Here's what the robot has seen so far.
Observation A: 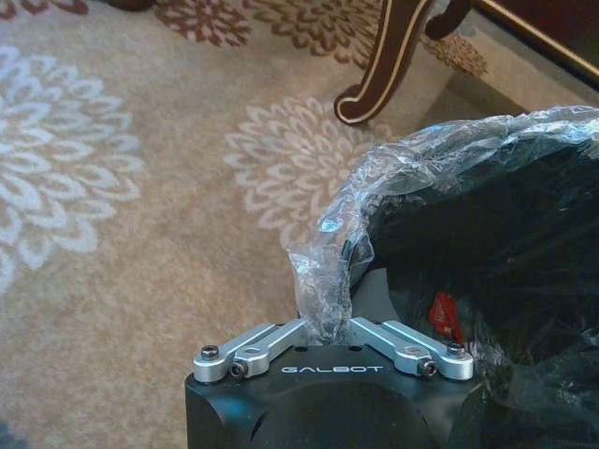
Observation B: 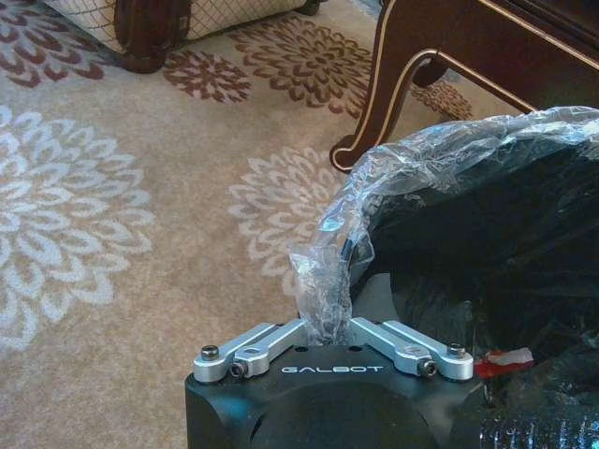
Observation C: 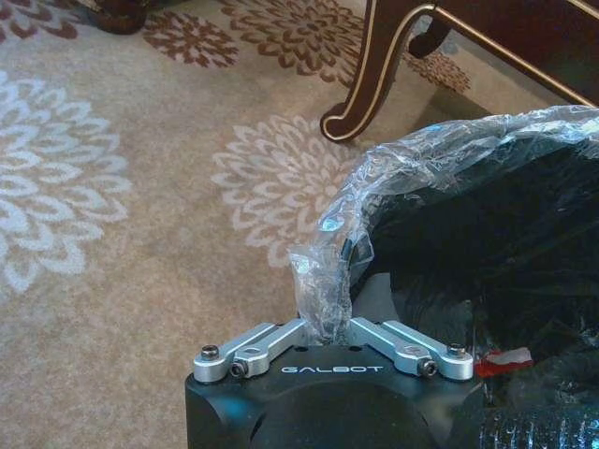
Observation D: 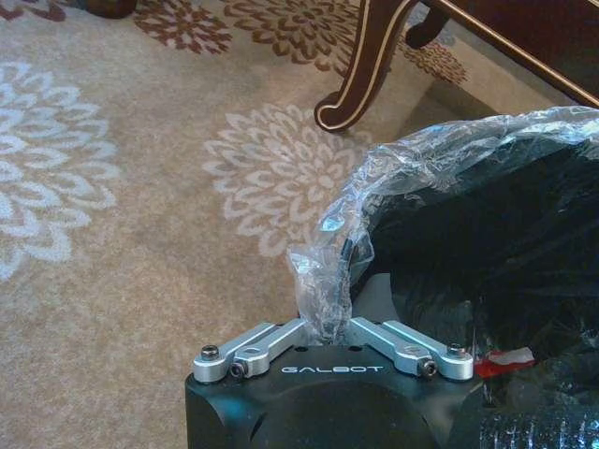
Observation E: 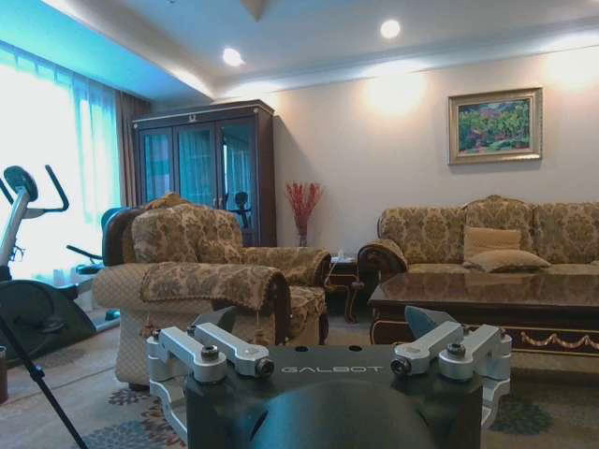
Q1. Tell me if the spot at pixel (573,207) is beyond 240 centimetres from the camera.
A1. Yes.

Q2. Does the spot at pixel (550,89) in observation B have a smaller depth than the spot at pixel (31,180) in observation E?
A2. Yes.

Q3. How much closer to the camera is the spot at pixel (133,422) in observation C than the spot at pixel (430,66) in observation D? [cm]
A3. 82.5 centimetres.

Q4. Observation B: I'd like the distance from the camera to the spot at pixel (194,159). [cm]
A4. 72.2 centimetres.

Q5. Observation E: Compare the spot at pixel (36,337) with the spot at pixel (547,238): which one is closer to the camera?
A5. The spot at pixel (36,337).

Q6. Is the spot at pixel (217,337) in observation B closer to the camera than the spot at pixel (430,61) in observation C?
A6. Yes.

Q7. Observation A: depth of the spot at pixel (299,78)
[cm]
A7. 83.7 centimetres.

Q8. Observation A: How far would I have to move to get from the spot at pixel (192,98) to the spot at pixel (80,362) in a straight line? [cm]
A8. 48.3 centimetres.

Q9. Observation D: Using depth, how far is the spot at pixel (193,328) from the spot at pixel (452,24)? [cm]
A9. 167.6 centimetres.

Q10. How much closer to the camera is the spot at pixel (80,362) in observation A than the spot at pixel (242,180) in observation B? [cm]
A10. 33.7 centimetres.

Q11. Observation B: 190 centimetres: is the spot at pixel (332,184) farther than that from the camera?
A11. No.

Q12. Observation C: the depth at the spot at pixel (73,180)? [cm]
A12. 54.1 centimetres.

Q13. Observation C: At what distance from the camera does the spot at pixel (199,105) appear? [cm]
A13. 73.6 centimetres.

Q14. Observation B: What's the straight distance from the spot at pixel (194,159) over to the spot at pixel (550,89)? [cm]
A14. 62.4 centimetres.

